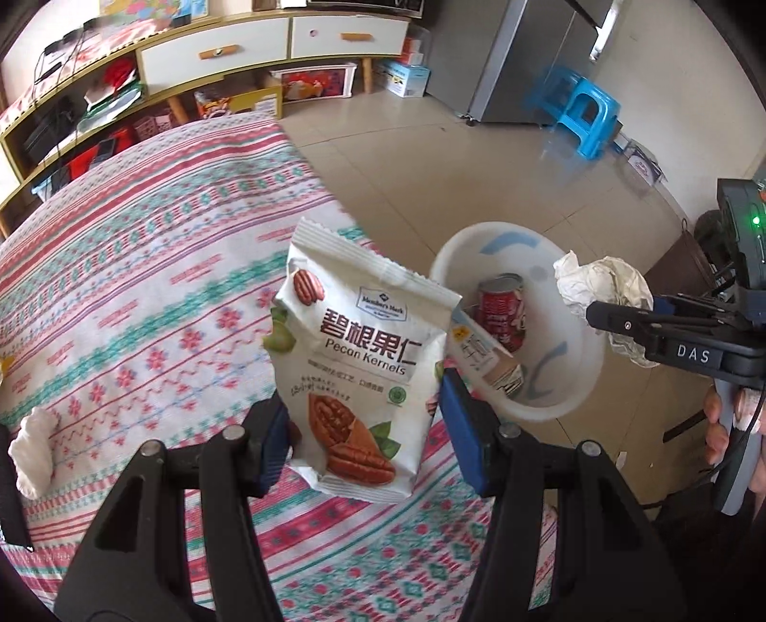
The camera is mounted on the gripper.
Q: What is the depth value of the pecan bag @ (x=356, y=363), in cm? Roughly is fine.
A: 11
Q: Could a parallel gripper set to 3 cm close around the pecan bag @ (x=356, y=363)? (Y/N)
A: N
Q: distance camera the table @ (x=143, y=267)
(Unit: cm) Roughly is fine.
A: 17
